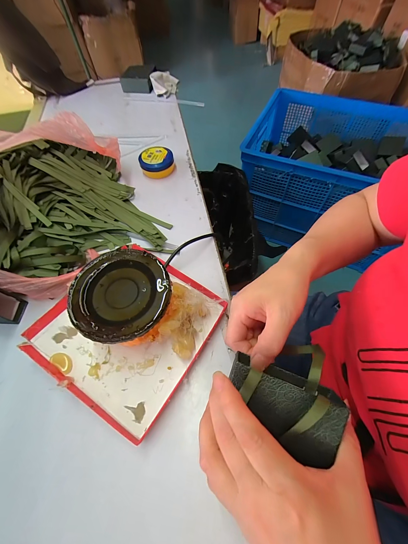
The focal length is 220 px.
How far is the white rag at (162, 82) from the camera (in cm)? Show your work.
Edge pixels: (150, 81), (179, 81)
Real size ≈ 8.4 cm
Size in pixels = 179 - 150 = 29 px
Depth = focal length · real size / size in pixels = 220 · 8.4 / 29 = 63.7 cm
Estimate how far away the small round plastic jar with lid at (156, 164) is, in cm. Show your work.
Edge pixels: (138, 162), (174, 162)
Real size ≈ 7.8 cm
Size in pixels = 174 - 138 = 36 px
Depth = focal length · real size / size in pixels = 220 · 7.8 / 36 = 47.7 cm
